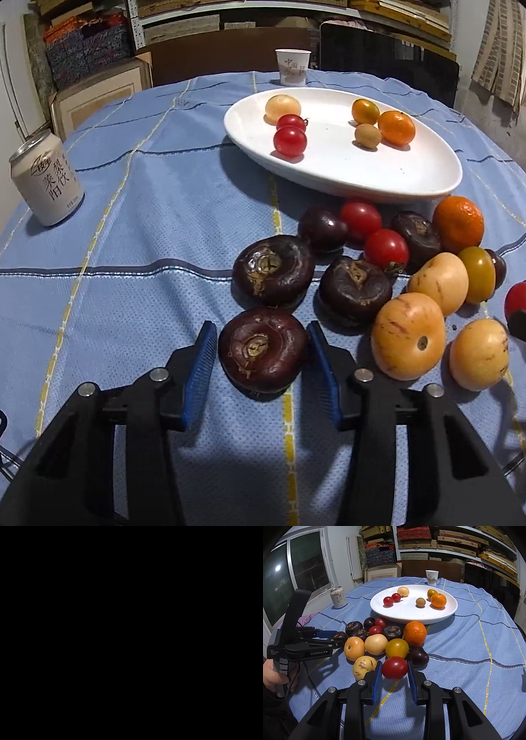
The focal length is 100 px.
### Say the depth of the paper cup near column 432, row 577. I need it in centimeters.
44.2

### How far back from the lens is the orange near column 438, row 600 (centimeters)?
24.6

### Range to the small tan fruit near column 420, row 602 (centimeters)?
26.5

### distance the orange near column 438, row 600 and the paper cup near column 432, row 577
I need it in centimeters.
30.2

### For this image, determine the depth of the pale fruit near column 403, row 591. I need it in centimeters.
32.8

